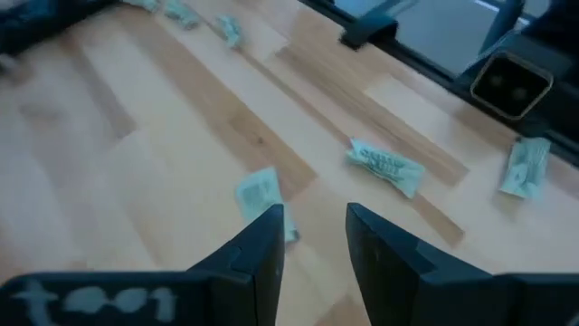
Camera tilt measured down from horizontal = 59 deg
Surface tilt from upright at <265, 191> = 87 deg
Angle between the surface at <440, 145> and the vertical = 90 deg
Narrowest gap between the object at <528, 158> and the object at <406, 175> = 5.4cm
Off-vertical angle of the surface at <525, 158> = 67 deg
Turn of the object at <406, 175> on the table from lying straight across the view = 30 deg
